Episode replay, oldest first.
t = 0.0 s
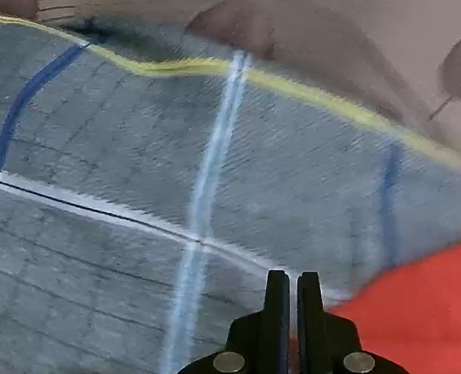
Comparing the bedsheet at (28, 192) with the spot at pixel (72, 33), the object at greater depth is the spot at pixel (72, 33).
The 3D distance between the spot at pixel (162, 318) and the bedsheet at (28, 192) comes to 79 millimetres.
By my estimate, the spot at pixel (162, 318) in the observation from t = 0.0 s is 143 millimetres from the camera.
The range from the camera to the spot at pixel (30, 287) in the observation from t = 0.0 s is 140 millimetres.
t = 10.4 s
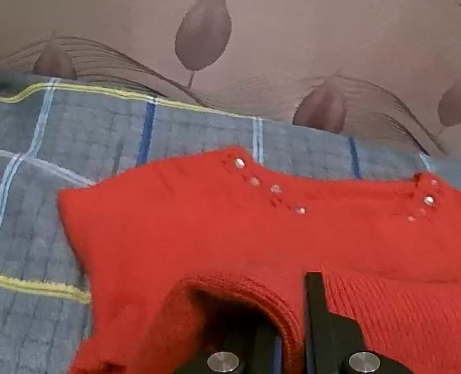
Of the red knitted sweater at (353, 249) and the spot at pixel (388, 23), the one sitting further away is the spot at pixel (388, 23).
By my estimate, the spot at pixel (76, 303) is 220 millimetres from the camera.
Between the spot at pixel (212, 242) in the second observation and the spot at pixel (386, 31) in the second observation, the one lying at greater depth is the spot at pixel (386, 31) in the second observation.
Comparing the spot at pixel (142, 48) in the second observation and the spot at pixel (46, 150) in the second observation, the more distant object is the spot at pixel (142, 48) in the second observation.
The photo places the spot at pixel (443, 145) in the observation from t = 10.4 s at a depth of 434 millimetres.
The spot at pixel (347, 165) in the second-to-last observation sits 210 millimetres from the camera.
